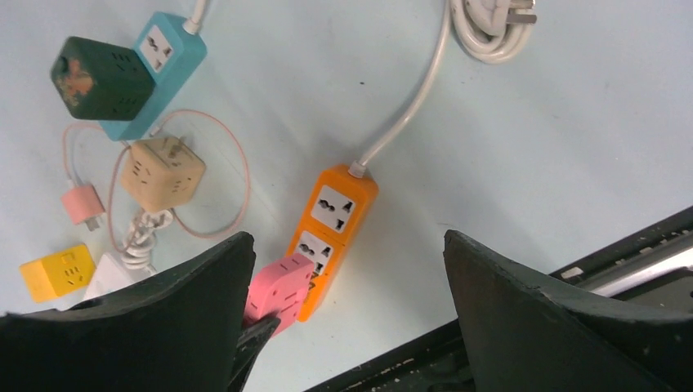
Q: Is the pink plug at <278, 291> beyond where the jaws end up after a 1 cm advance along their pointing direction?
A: yes
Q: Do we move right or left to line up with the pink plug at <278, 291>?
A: Should be left.
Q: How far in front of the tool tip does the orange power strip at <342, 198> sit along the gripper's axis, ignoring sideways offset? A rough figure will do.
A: The orange power strip is 11 cm ahead.
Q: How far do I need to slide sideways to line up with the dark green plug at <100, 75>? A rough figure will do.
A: From here, 22 cm to the left.
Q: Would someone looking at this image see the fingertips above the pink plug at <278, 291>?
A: Yes.
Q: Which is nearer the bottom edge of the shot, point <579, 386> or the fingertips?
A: Point <579, 386> is closer to the bottom edge than the fingertips.
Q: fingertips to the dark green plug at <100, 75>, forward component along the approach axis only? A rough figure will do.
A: Roughly 19 cm ahead of the tips.
